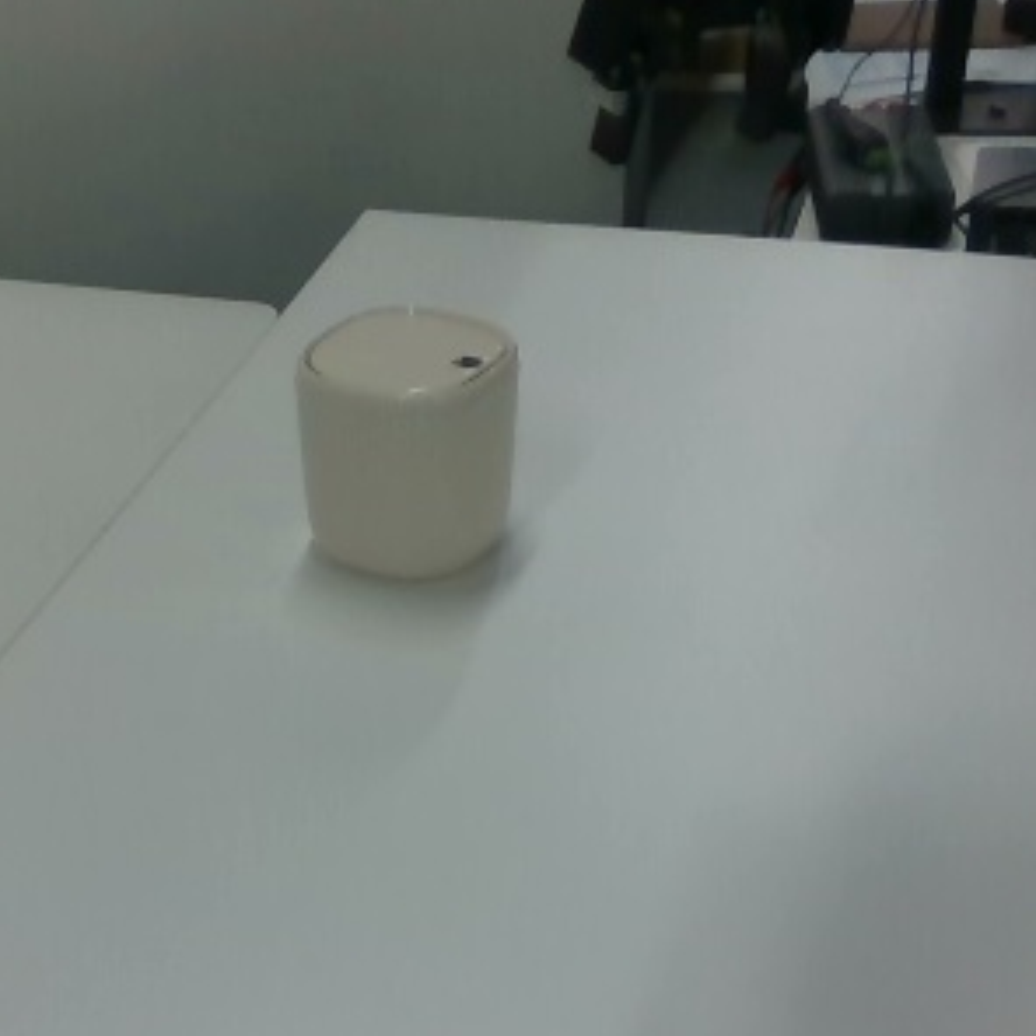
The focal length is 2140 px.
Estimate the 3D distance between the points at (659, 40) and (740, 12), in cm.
4.6
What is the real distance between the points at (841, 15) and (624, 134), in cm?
12.7
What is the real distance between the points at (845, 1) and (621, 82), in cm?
12.7
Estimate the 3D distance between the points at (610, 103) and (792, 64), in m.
0.103
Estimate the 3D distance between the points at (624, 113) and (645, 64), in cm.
2.6
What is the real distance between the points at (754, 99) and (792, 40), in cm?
4.0
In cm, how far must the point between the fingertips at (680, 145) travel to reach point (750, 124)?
4.4
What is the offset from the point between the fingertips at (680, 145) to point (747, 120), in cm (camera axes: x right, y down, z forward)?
3.7, -1.7, 1.7
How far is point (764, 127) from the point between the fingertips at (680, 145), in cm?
4.5
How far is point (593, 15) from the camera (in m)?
0.973
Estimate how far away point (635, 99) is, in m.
0.997
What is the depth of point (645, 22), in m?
0.989
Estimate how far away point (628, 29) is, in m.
0.966
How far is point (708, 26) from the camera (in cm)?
98.3
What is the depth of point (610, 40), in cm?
96.6
